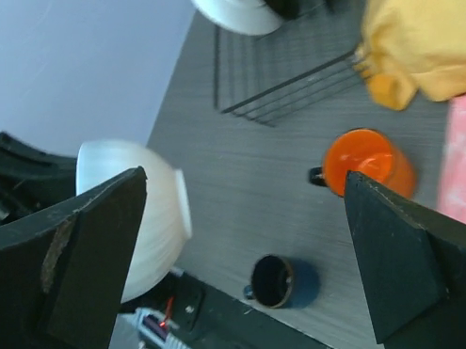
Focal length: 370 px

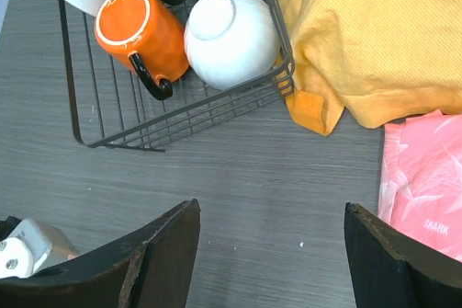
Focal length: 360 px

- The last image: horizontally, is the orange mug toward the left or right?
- left
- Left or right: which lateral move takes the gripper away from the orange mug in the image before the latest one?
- left
